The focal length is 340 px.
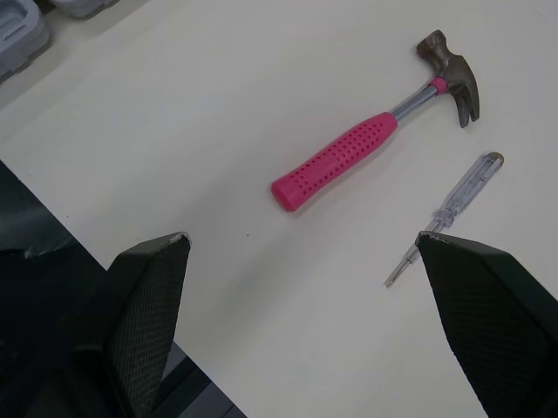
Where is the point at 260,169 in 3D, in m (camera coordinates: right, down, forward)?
(-0.015, -0.029, 0.237)

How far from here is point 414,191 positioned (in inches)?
9.85

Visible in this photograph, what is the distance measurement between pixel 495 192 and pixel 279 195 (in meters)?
0.170

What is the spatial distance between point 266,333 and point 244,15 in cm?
23.1

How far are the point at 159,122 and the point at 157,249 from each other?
175 mm

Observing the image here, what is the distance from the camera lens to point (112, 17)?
0.778 ft

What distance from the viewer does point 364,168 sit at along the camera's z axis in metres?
0.249

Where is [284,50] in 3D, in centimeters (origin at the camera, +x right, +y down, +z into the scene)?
(0.3, -12.2, 25.5)

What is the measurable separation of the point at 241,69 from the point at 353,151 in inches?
3.98

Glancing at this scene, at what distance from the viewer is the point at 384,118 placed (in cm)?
24.4

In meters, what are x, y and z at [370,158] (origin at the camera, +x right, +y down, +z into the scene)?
(0.066, -0.040, 0.251)

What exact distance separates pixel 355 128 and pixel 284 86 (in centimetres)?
6.0

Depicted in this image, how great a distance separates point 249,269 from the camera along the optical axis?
0.740 feet

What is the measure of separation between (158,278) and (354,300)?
178 millimetres

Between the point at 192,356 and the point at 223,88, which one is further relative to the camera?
the point at 223,88

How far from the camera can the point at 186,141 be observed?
23.3cm

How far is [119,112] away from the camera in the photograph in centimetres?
22.9

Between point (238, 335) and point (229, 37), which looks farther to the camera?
point (229, 37)

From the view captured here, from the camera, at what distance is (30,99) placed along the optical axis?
0.221 meters

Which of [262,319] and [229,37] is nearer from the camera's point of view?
[262,319]

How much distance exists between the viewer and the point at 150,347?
72 millimetres
